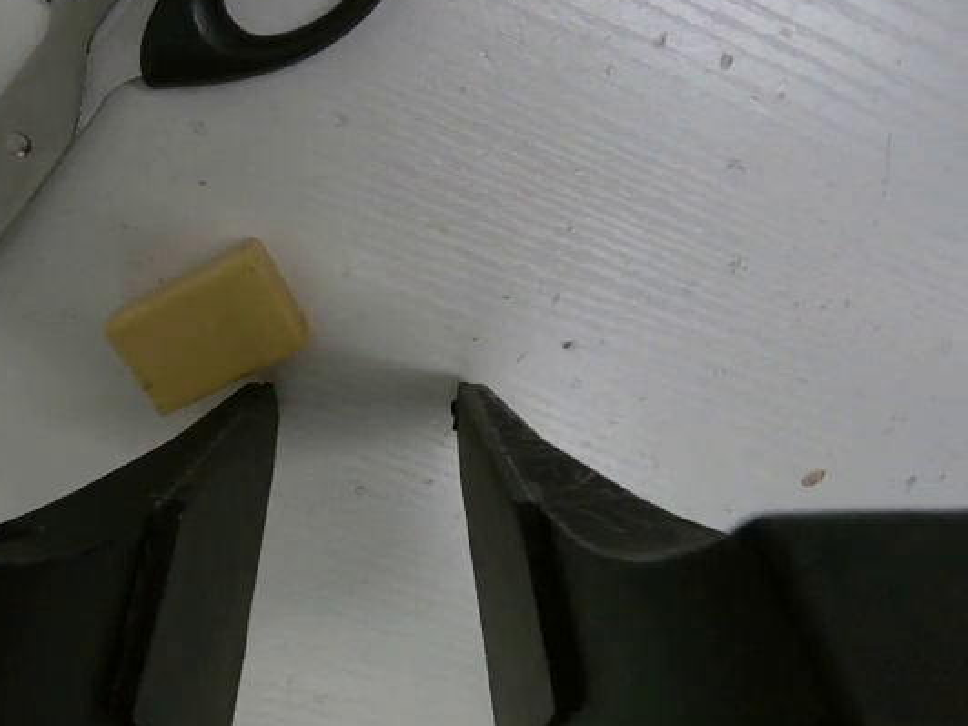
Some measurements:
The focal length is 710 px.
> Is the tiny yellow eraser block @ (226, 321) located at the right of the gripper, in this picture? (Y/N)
N
